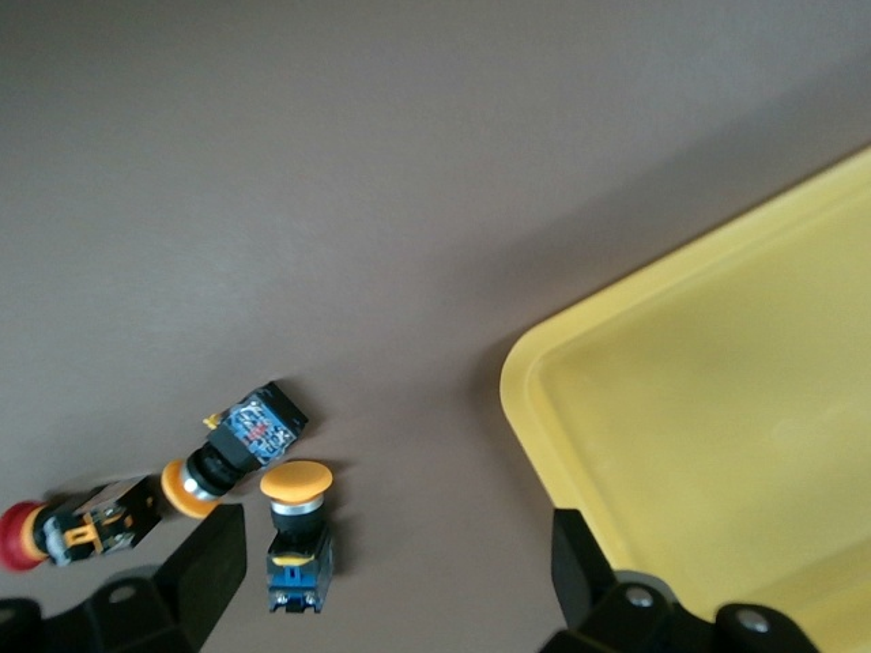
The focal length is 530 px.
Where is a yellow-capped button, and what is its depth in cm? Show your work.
Pixel: (297, 482)
Edge pixels: (260, 482), (331, 482)
Apparent span = 331 - 260 = 71 px
True span: about 3.8 cm
Depth = focal length * true span / apparent span = 530 * 3.8 / 71 = 28.4 cm
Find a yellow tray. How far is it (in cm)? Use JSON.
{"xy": [687, 407], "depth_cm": 30.2}
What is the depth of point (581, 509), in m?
0.283
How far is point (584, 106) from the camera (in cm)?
27.8
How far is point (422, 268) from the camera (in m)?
0.294
